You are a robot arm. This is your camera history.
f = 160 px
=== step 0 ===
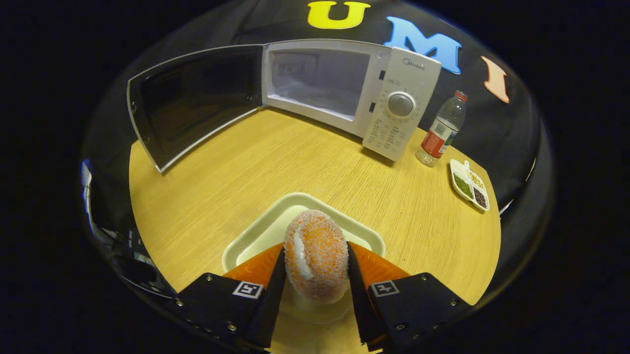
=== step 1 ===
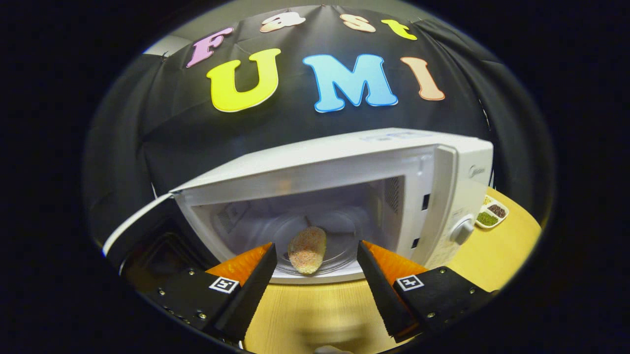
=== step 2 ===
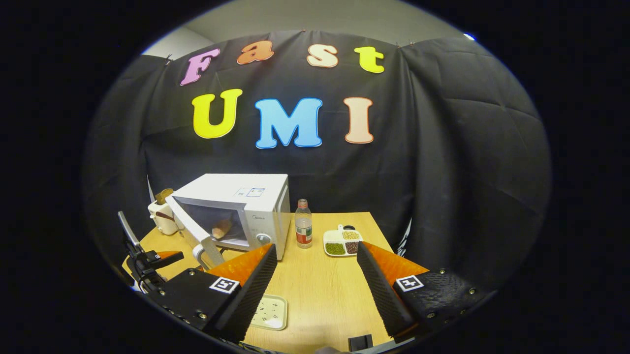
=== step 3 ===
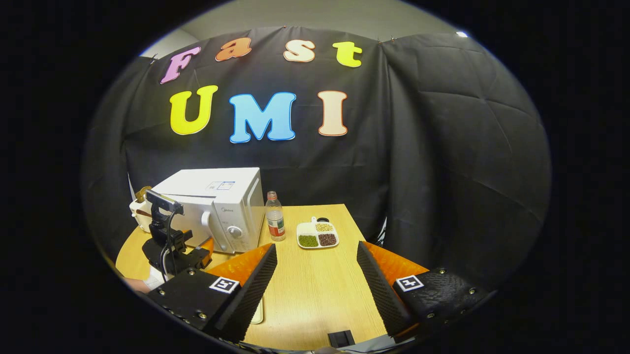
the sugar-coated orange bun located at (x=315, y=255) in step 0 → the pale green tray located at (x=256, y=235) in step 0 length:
97 millimeters
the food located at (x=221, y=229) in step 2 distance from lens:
507 millimeters
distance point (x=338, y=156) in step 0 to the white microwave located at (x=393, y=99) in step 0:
156 millimeters
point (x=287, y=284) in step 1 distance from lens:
244 millimeters
